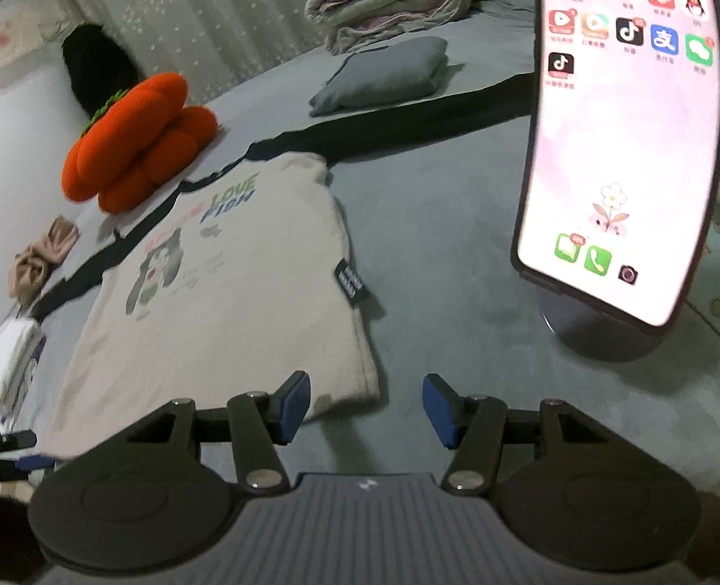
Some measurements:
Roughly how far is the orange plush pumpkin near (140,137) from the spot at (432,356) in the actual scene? 67.7 cm
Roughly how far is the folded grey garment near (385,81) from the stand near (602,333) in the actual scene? 40.7 cm
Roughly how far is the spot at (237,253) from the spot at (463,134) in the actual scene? 23.9 cm
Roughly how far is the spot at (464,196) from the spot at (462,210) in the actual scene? 1.7 cm
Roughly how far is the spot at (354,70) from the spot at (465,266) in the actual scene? 41.7 cm
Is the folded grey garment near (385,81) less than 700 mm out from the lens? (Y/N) Y
